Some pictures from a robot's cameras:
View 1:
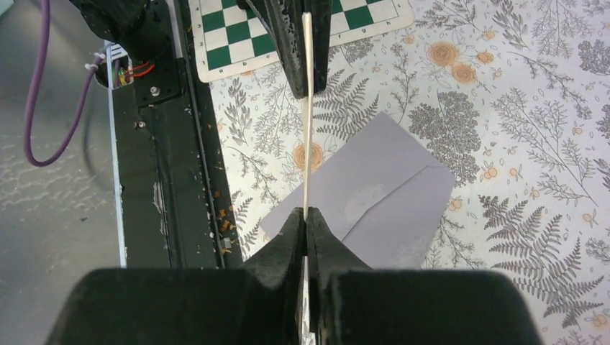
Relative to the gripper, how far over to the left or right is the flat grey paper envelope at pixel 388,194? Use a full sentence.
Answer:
With respect to the gripper tips, the lateral displacement of the flat grey paper envelope at pixel 388,194 is 0.100 metres to the right.
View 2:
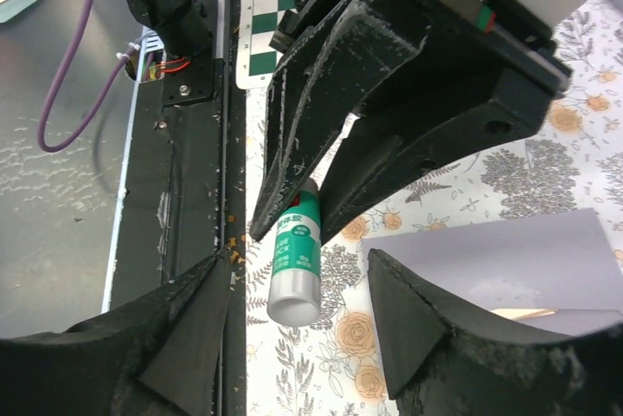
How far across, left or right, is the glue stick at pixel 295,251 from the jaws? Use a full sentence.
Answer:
The left-right offset of the glue stick at pixel 295,251 with respect to the end effector is 0.001 metres to the left.
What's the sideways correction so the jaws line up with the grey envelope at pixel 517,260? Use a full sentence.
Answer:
The sideways correction needed to align the end effector with the grey envelope at pixel 517,260 is 0.201 metres to the right.
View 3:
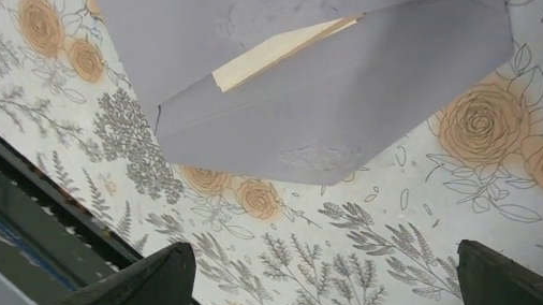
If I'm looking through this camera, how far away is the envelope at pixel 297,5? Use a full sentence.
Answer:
Relative to the camera, the envelope at pixel 297,5 sits at a depth of 0.232 metres.
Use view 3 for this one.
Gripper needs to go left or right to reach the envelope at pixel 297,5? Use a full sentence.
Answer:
The envelope at pixel 297,5 is positioned to the gripper's left.
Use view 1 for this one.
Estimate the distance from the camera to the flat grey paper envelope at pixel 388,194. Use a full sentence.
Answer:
The z-distance from the camera to the flat grey paper envelope at pixel 388,194 is 0.384 metres.
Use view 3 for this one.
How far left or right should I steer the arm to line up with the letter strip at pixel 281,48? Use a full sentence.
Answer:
The left-right offset of the letter strip at pixel 281,48 with respect to the end effector is 0.024 metres to the left.
